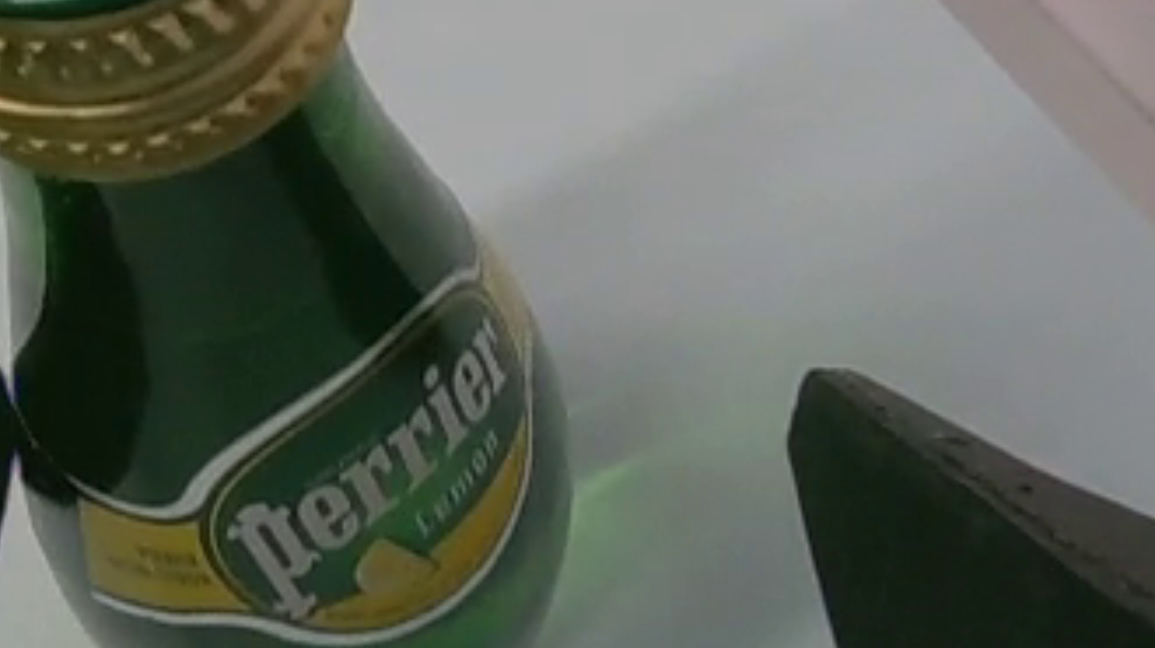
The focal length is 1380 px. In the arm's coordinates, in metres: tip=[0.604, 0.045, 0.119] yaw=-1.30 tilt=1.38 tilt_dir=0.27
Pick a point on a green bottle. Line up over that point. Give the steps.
Green bottle: pixel (295, 464)
Spot straight below the gripper: (396, 397)
Offset right in the picture ≈ -0.009 m
Offset up in the picture ≈ -0.014 m
Picture right, in the arm's axes = (cos(yaw), sin(yaw)) = (cos(-1.30), sin(-1.30)) = (0.267, -0.964)
Picture up, in the arm's axes = (-sin(yaw), cos(yaw)) = (0.964, 0.267)
Move = offset right · picture right + offset up · picture up = -0.009 · (0.267, -0.964) + (-0.014) · (0.964, 0.267) = (-0.016, 0.005) m
Target = tip + move = (0.604, 0.045) + (-0.016, 0.005) = (0.588, 0.050) m
Length of the move = √((-0.016)² + 0.005²) = 0.017 m
Lined up to begin with (within 0.02 m)? 0.017 < 0.02, so yes
